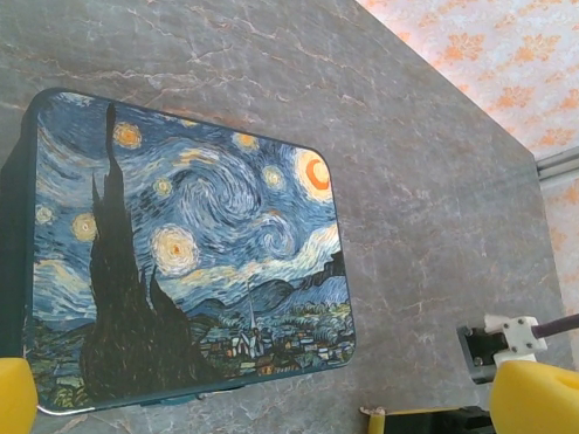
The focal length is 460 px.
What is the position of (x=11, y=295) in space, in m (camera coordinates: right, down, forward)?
(-0.110, 0.031, 0.174)

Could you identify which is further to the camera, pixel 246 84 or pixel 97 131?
pixel 246 84

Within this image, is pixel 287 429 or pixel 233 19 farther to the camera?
pixel 233 19

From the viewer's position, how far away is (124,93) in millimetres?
291

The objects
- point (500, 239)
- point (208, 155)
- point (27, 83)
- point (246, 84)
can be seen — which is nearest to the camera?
point (208, 155)

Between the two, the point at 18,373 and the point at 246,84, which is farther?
the point at 246,84

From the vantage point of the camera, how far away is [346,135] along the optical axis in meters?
0.448

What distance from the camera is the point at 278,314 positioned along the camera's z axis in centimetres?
23.0

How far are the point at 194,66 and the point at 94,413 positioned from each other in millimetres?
242

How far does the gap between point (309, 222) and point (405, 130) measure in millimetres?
308

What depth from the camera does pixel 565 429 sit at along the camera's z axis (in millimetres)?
77

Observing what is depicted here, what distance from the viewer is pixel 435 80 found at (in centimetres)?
62.3

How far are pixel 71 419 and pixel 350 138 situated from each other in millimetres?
334

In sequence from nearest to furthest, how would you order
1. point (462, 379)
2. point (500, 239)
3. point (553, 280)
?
point (462, 379) < point (500, 239) < point (553, 280)

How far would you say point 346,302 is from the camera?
267 millimetres

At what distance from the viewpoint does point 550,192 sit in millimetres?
849

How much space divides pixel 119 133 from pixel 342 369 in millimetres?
247

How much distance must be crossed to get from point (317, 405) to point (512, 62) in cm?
55.0

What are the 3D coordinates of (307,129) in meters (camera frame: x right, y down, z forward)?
(0.015, -0.078, 0.409)

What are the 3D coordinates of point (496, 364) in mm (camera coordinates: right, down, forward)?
(127, 91, 292)

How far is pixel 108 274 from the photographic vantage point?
0.580 ft

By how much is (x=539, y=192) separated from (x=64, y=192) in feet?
2.537

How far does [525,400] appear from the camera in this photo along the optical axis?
8.7 centimetres
